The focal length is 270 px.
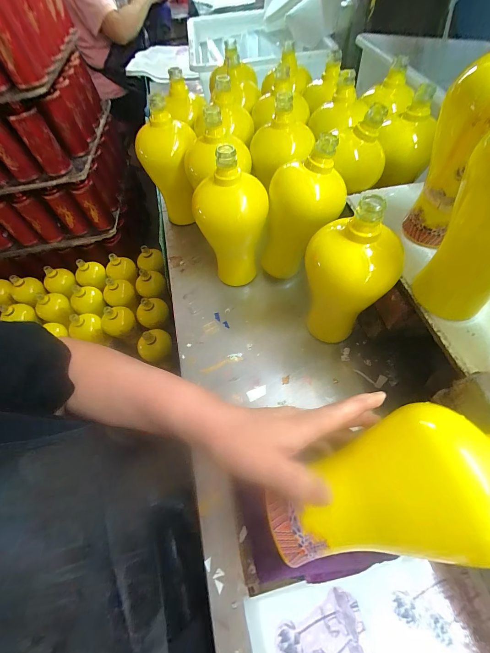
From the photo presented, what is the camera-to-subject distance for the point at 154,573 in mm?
225

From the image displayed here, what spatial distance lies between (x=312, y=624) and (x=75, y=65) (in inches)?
54.82

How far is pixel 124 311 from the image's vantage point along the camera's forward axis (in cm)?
99.0

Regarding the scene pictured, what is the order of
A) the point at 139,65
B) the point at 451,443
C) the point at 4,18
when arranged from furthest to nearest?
the point at 139,65 → the point at 4,18 → the point at 451,443

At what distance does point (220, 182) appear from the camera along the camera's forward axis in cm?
35.9

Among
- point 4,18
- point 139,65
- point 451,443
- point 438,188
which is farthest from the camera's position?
point 139,65

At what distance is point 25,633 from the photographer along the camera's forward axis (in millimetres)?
148

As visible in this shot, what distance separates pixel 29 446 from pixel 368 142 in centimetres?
53.3

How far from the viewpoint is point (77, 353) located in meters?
0.321

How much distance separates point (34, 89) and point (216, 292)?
0.766 metres

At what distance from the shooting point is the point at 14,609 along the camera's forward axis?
5.92 inches

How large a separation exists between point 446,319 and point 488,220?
0.349ft

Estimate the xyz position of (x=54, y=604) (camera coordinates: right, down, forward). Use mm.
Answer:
(-114, 167, 165)

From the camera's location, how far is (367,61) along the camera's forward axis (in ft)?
2.100

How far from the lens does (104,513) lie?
0.222 m

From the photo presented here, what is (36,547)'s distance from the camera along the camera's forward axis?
17.6 cm

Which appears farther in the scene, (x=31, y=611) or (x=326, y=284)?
(x=326, y=284)

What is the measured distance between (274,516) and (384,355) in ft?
0.925

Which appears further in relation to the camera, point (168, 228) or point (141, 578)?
point (168, 228)

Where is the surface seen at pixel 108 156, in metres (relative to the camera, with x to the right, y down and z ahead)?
(-0.569, -0.709, 1.147)

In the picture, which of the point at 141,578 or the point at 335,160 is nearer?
the point at 141,578

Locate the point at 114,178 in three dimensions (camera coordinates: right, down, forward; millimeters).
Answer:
(-553, -625, 1163)

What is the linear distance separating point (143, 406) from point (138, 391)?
0.053 feet
